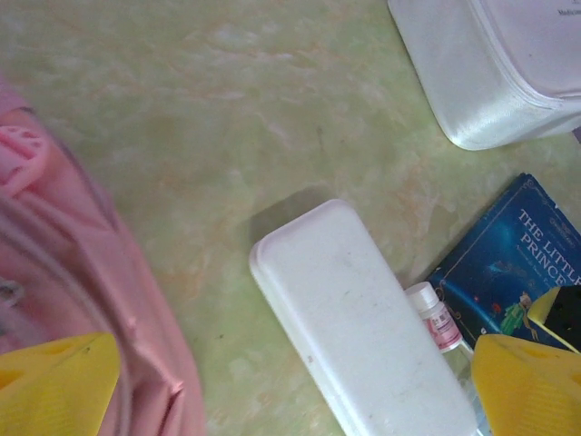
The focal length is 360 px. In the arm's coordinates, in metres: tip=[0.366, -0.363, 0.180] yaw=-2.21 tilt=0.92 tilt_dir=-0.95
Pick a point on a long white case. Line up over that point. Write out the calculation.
Long white case: pixel (363, 318)
Going straight down, the gripper lands at: (206, 338)
Gap right in the image ≈ 0.101 m
Gap up in the image ≈ 0.014 m
Image right, in the arm's axes = (cos(yaw), sin(yaw)) = (cos(-2.21), sin(-2.21)) = (-0.597, -0.803)
Image up, in the arm's axes = (-sin(yaw), cos(yaw)) = (0.803, -0.597)
Move = gap right × image right + gap up × image up = 0.101 × (-0.597, -0.803) + 0.014 × (0.803, -0.597) = (-0.049, -0.089) m
Goal = tip + move = (0.366, -0.363) + (-0.049, -0.089) = (0.317, -0.452) m
Distance to move = √((-0.049)² + (-0.089)²) = 0.102 m
Already lined up (within 0.02 m)? 0.102 ≥ 0.02, so no
